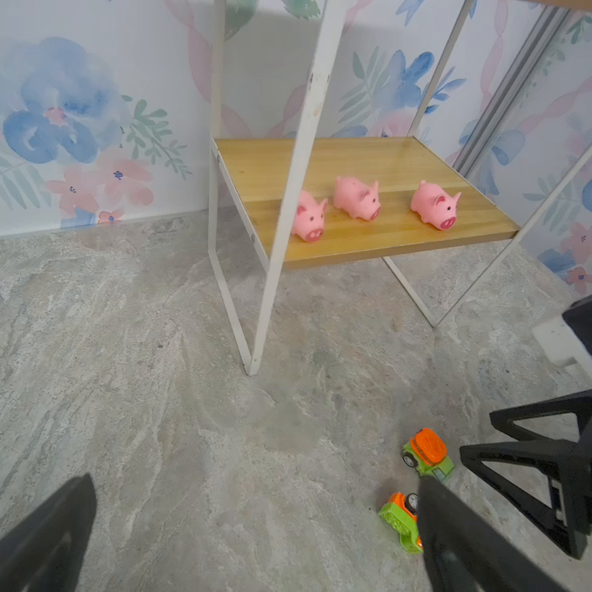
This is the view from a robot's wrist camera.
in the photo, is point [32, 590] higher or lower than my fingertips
Lower.
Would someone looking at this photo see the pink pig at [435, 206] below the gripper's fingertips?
No.
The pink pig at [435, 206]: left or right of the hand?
Right.
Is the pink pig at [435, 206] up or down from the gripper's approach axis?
Up.
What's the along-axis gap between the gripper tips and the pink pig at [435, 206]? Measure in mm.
257 mm.
